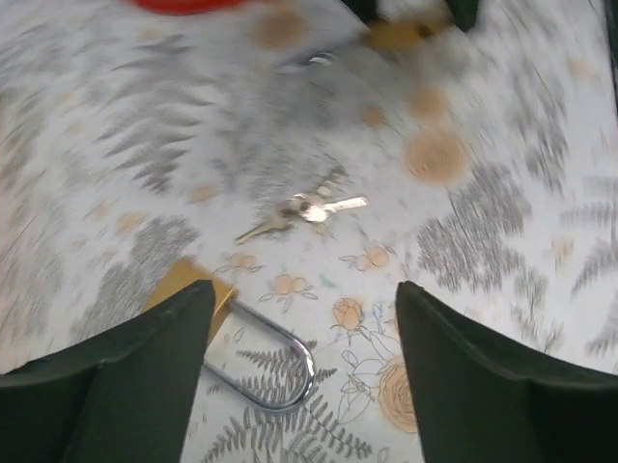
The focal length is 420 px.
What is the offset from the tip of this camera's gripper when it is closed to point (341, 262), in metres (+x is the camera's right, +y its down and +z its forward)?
(0.021, -0.001, 0.109)

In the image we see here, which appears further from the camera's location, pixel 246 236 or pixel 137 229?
pixel 137 229

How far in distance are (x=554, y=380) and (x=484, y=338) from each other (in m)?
0.029

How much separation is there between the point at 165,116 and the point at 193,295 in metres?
0.255

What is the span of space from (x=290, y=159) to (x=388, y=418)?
0.178m

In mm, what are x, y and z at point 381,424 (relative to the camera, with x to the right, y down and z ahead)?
(39, 103, 219)

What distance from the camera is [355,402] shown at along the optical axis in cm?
22.6

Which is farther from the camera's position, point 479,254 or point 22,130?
point 22,130

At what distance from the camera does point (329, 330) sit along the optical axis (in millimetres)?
244

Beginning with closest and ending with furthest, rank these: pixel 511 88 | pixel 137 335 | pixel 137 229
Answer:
pixel 137 335 < pixel 511 88 < pixel 137 229

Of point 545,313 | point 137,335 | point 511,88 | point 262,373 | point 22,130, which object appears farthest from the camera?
point 22,130

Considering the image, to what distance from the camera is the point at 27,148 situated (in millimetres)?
362

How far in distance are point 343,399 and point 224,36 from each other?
305 mm

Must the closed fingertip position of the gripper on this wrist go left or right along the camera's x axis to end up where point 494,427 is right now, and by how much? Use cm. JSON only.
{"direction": "right", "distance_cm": 3.3}

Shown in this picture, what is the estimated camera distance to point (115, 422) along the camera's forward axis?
7.5 centimetres

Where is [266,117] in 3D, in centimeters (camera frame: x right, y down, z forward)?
(-3.2, -8.6, 31.4)

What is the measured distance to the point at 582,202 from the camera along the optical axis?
238 millimetres

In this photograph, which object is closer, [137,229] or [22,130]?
[137,229]

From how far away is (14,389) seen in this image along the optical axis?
0.050m

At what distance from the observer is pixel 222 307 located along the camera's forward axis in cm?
25.3

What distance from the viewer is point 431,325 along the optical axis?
0.106m

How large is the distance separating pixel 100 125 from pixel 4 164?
96 millimetres

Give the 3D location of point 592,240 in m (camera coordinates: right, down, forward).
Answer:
(0.158, 0.005, 0.229)

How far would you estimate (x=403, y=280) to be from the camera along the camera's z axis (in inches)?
9.66

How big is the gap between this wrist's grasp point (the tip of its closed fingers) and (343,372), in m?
0.105

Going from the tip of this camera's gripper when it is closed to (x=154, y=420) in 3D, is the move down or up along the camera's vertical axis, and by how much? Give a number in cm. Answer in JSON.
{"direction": "down", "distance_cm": 2.3}

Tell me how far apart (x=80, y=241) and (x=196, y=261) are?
0.332 ft
